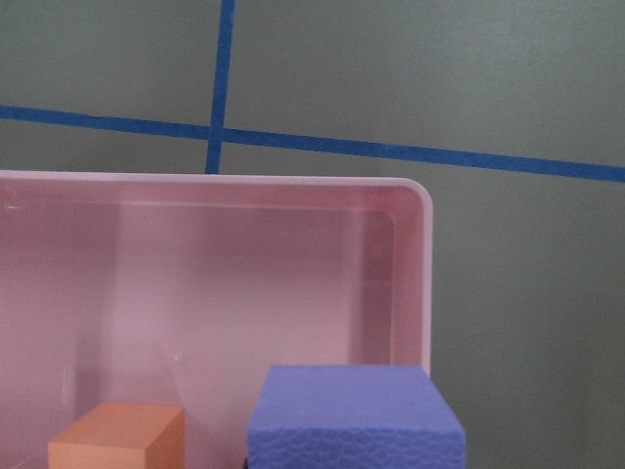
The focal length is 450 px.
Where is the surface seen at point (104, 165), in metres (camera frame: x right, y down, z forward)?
(-0.156, -0.051, 0.339)

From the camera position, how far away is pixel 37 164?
345 mm

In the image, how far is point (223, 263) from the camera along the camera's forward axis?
32.5 cm

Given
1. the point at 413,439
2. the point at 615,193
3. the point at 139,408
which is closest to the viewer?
the point at 413,439

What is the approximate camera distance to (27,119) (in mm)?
345

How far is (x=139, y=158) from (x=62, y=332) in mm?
143

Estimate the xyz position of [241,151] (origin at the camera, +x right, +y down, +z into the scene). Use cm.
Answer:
(-5.2, -5.9, 32.7)

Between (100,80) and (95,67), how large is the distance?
0.011 meters

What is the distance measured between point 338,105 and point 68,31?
0.214 meters

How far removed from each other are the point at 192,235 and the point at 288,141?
0.098 meters

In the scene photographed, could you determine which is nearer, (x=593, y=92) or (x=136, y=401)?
(x=593, y=92)

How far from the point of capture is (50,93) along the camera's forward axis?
13.51 inches

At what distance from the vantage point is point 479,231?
1.014ft

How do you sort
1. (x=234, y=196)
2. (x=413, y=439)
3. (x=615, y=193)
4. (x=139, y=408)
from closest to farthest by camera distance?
(x=413, y=439)
(x=234, y=196)
(x=615, y=193)
(x=139, y=408)

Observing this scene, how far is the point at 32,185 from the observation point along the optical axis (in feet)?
0.864

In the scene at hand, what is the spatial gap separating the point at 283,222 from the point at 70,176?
0.138m

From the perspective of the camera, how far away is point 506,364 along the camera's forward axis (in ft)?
1.009

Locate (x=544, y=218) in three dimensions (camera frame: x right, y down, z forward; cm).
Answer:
(15.7, -1.0, 30.5)

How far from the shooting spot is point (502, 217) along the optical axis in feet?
1.009

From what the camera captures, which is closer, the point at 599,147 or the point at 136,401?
the point at 599,147

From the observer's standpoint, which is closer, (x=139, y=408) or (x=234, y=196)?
(x=234, y=196)

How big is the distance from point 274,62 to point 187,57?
0.066 metres

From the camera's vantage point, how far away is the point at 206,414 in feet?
1.070
